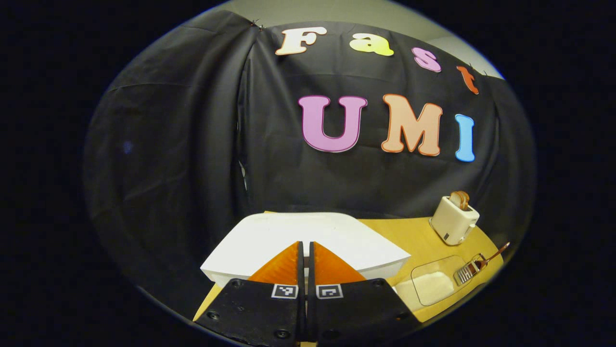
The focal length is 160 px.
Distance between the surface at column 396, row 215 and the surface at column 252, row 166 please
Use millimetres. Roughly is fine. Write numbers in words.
Seven hundred twenty-six millimetres.

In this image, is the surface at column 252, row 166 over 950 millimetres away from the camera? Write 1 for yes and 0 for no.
0

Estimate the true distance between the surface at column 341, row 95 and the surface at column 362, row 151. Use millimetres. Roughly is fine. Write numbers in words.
Two hundred ninety-one millimetres.

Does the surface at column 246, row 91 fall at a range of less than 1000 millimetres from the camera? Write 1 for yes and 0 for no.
1

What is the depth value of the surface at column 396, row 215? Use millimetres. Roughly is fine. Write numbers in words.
Six hundred thirty-six millimetres.

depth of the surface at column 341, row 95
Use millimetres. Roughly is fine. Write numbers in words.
Five hundred fifty-nine millimetres.

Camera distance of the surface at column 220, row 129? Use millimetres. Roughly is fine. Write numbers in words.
Five hundred twenty-five millimetres.

